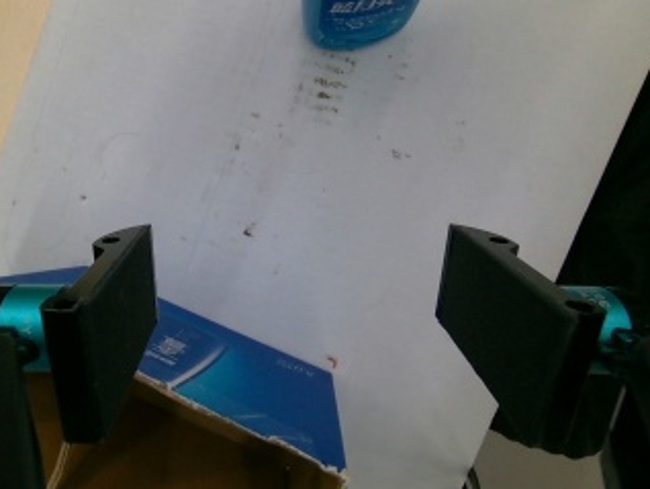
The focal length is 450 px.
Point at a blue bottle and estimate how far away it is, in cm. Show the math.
Location: (344, 25)
Edges: (305, 24), (403, 24)
Span in the image = 403 - 305 = 98 px
Actual span ~ 8.0 cm
Depth = focal length * actual span / span in the image = 450 * 8.0 / 98 = 36.7 cm
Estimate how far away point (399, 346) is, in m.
0.385
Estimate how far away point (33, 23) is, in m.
0.423
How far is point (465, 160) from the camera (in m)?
0.374
